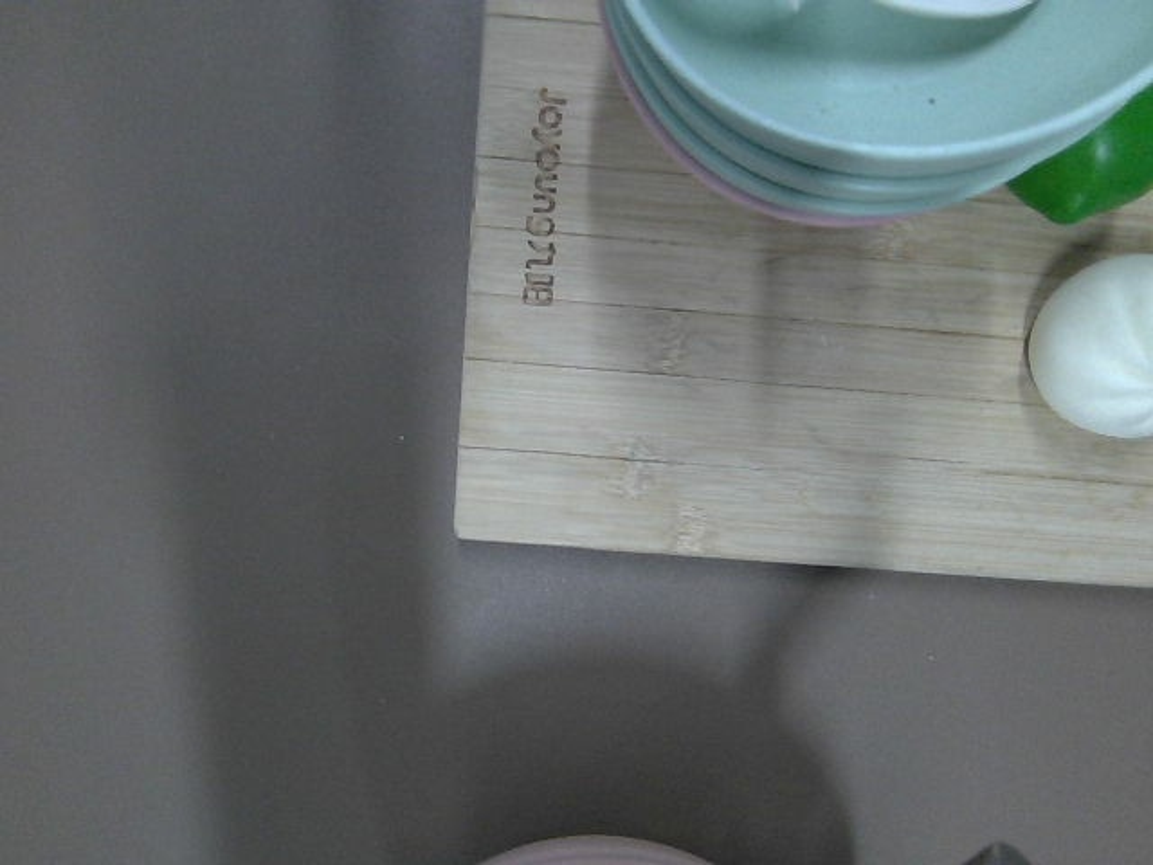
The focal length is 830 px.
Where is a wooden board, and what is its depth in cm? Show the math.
Location: (734, 386)
Endpoints: (470, 266), (1038, 306)
Apparent size = √((1038 − 470)² + (306 − 266)²) = 569 px
True size ≈ 19.7 cm
Distance = focal length × true size ÷ apparent size = 830 × 19.7 ÷ 569 = 28.7 cm
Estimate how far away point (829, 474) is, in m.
0.295
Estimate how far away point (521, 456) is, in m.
0.293
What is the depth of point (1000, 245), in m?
0.285
